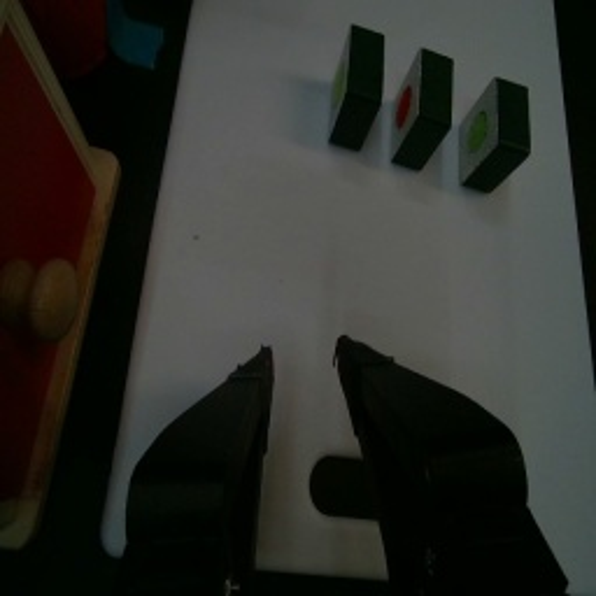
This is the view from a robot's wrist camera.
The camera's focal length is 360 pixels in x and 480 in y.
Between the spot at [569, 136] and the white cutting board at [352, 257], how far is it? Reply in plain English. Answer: About 7.2 in, straight-line.
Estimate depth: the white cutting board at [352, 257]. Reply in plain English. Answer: About 8.1 in.
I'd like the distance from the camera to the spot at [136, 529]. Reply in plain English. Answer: Roughly 2.7 in from the viewpoint.
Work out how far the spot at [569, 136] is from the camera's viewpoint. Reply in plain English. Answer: About 10.0 in from the camera.
